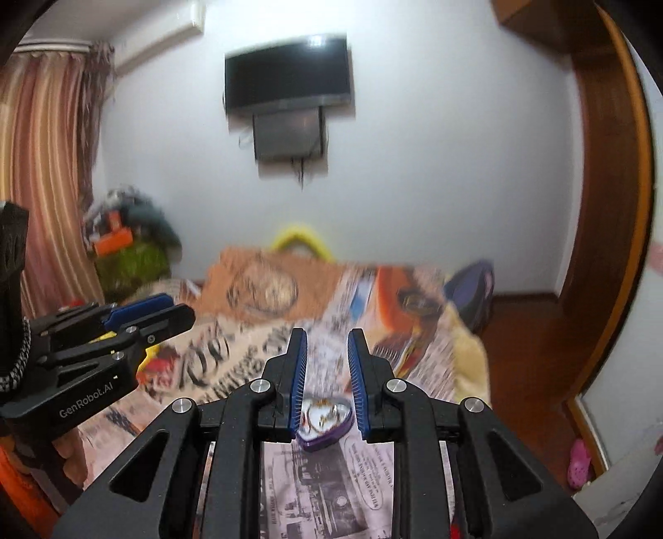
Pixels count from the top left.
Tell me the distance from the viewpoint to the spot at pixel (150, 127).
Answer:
129.8 centimeters
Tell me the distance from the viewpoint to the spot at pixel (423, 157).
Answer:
126.0 centimeters
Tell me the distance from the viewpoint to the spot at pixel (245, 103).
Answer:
116.7 centimeters
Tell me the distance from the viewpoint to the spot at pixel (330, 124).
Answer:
124.9 centimeters
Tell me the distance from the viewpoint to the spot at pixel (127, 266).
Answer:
127.0 centimeters
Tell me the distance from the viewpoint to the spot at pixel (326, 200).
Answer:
144.0 centimeters
